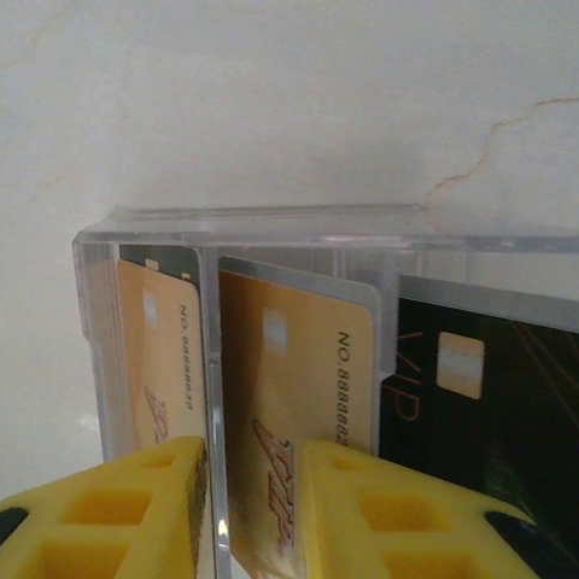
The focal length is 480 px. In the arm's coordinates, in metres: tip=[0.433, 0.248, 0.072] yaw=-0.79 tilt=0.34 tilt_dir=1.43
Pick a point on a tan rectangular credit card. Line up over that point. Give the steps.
Tan rectangular credit card: pixel (300, 332)
Where the gripper would land: (261, 437)
Error right in the picture ≈ 0.009 m
Error up in the picture ≈ 0.025 m
Picture right, in the arm's axes = (cos(yaw), sin(yaw)) = (cos(-0.79), sin(-0.79)) = (0.704, -0.710)
Picture up, in the arm's axes = (-sin(yaw), cos(yaw)) = (0.710, 0.704)
Move = error right * picture right + error up * picture up = 0.009 * (0.704, -0.710) + 0.025 * (0.710, 0.704) = (0.024, 0.011) m
Goal = tip + move = (0.433, 0.248) + (0.024, 0.011) = (0.457, 0.259) m
Length of the move = sqrt(0.024^2 + 0.011^2) = 0.026 m
Lined up to begin with (within 0.02 m)? 0.026 >= 0.02, so no
